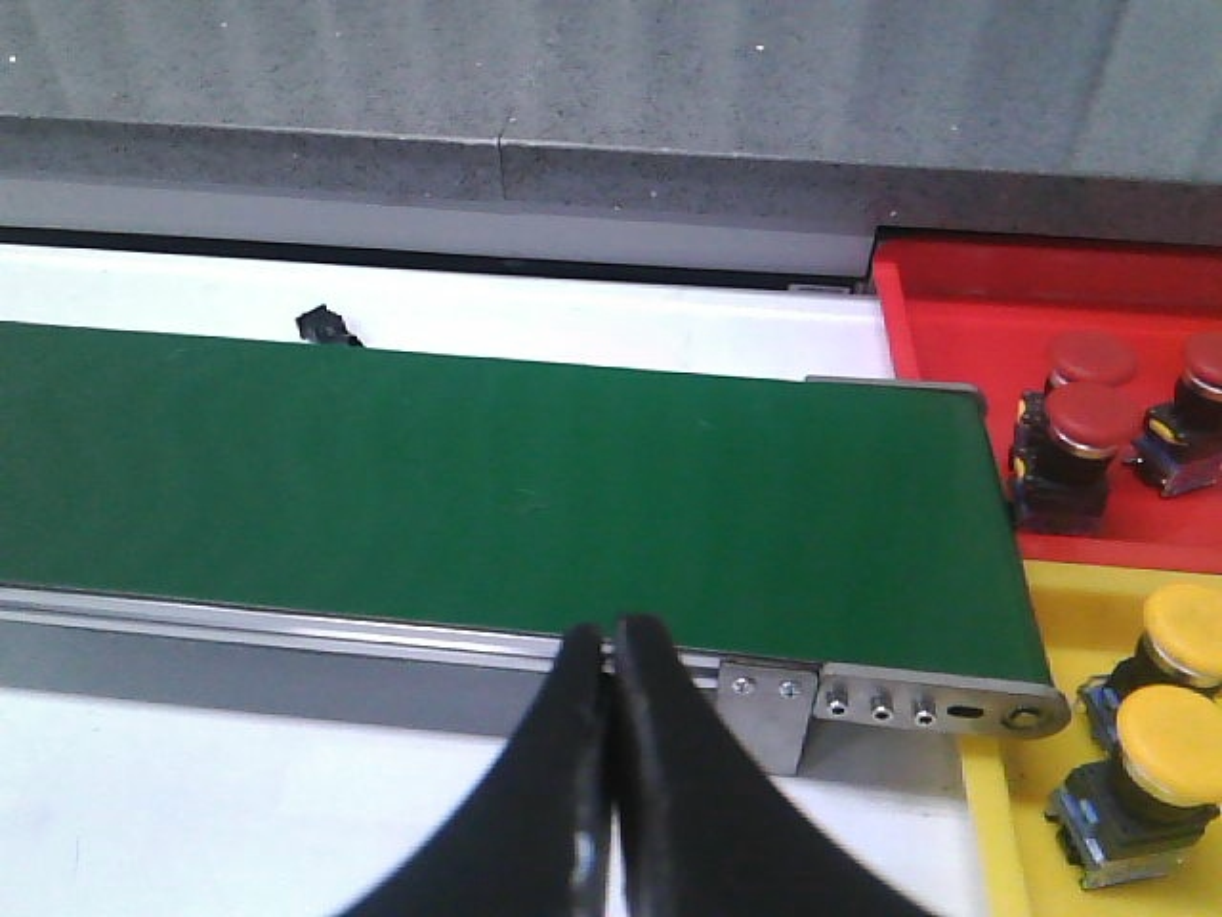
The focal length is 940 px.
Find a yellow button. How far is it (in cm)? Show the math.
Location: (1169, 726)
Opposite edges: (1169, 686), (1169, 803)
Size in the image = 803 − 686 = 117 px
True size ≈ 3.6 cm
Distance from the camera = focal length × true size / size in the image = 940 × 3.6 / 117 = 28.9 cm
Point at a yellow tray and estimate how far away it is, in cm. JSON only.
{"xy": [1089, 606], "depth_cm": 39.1}
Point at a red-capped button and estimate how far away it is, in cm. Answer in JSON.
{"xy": [1100, 358], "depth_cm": 42.4}
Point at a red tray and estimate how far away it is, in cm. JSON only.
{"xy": [974, 310], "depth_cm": 57.5}
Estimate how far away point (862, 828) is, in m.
0.345
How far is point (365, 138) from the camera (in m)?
0.545
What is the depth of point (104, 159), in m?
0.576
